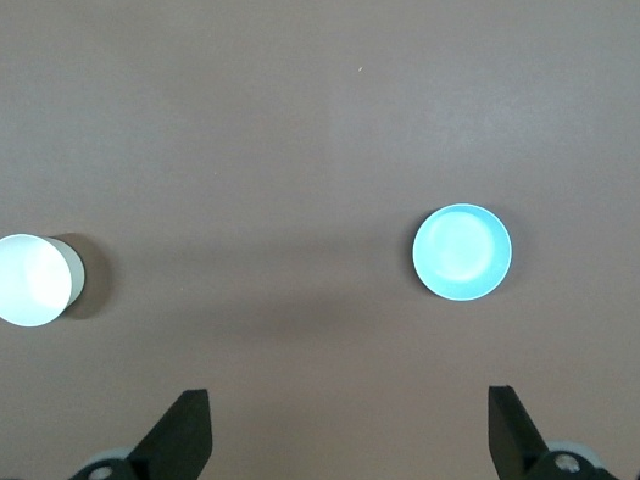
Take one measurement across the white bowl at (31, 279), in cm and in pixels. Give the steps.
Real size ≈ 11.2 cm
Edges: (36, 236), (36, 325)
Size in pixels = 325 − 236 = 89 px
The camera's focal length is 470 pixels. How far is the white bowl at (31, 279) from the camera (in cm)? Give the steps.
Depth = focal length × real size ÷ size in pixels = 470 × 11.2 ÷ 89 = 59.1 cm
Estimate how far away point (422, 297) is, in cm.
62.4
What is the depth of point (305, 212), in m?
0.616
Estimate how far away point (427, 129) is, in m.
0.600
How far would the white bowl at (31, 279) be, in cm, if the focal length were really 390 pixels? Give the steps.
Depth = focal length × real size ÷ size in pixels = 390 × 11.2 ÷ 89 = 49.1 cm
